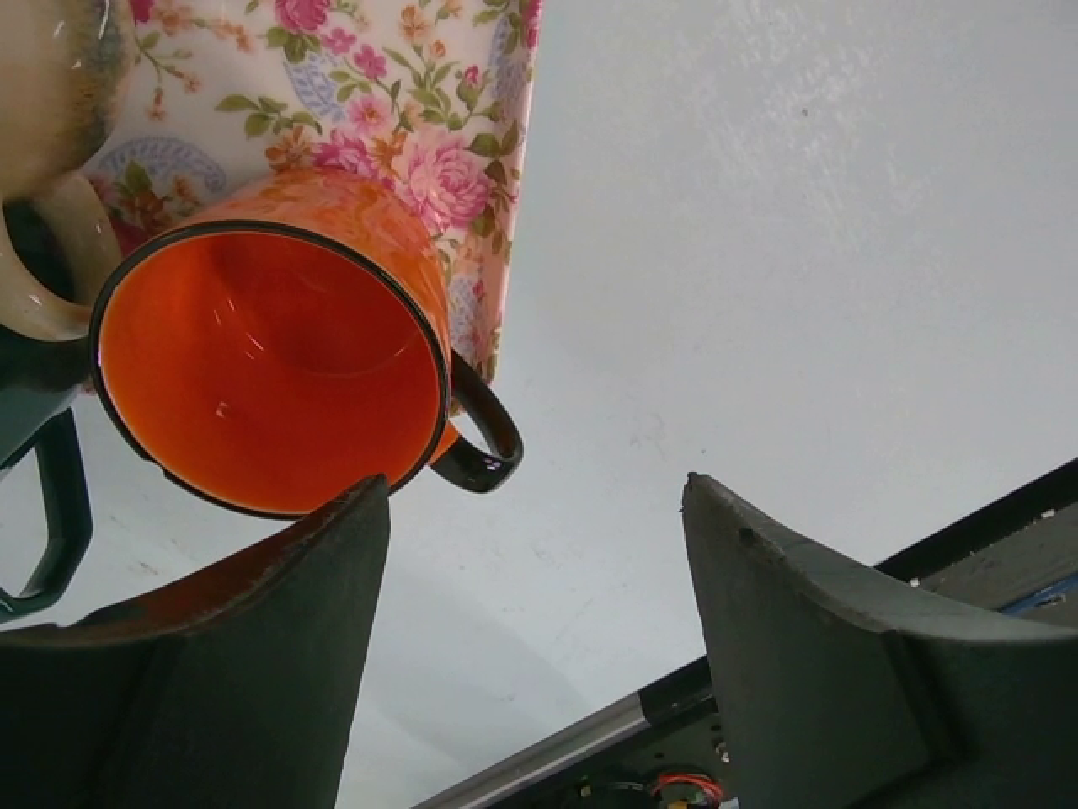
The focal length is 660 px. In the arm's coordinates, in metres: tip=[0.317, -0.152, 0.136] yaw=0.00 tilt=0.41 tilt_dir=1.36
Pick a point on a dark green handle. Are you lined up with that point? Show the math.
Dark green handle: pixel (51, 523)
Going straight down, the gripper lands at: (511, 306)
Gap right in the image ~ -0.158 m
Gap up in the image ~ -0.049 m
Image right, in the arm's axes = (cos(yaw), sin(yaw)) = (cos(0.00), sin(0.00)) = (1.000, 0.000)
Image up, in the arm's axes = (-sin(yaw), cos(yaw)) = (0.000, 1.000)
Move = gap right * image right + gap up * image up = -0.158 * (1.000, 0.000) + (-0.049) * (0.000, 1.000) = (-0.158, -0.049) m
Target = tip + move = (0.317, -0.152) + (-0.158, -0.049) = (0.159, -0.201) m
Length of the move = sqrt((-0.158)**2 + (-0.049)**2) = 0.165 m
Lined up (within 0.02 m)? 0.165 >= 0.02, so no
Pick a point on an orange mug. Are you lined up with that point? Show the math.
Orange mug: pixel (270, 369)
Going straight down, the gripper lands at: (511, 306)
Gap right in the image ~ -0.088 m
Gap up in the image ~ -0.012 m
Image right, in the arm's axes = (cos(yaw), sin(yaw)) = (cos(0.00), sin(0.00)) = (1.000, 0.000)
Image up, in the arm's axes = (-sin(yaw), cos(yaw)) = (0.000, 1.000)
Move = gap right * image right + gap up * image up = -0.088 * (1.000, 0.000) + (-0.012) * (0.000, 1.000) = (-0.088, -0.012) m
Target = tip + move = (0.317, -0.152) + (-0.088, -0.012) = (0.229, -0.164) m
Length of the move = sqrt((-0.088)**2 + (-0.012)**2) = 0.089 m
Lined up (within 0.02 m)? 0.089 >= 0.02, so no
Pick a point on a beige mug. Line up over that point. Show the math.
Beige mug: pixel (51, 101)
Going straight down, the gripper lands at: (511, 306)
Gap right in the image ~ -0.108 m
Gap up in the image ~ 0.078 m
Image right, in the arm's axes = (cos(yaw), sin(yaw)) = (cos(0.00), sin(0.00)) = (1.000, 0.000)
Image up, in the arm's axes = (-sin(yaw), cos(yaw)) = (0.000, 1.000)
Move = gap right * image right + gap up * image up = -0.108 * (1.000, 0.000) + 0.078 * (0.000, 1.000) = (-0.108, 0.078) m
Target = tip + move = (0.317, -0.152) + (-0.108, 0.078) = (0.209, -0.074) m
Length of the move = sqrt((-0.108)**2 + 0.078**2) = 0.133 m
Lined up already (within 0.02 m)? 0.133 >= 0.02, so no
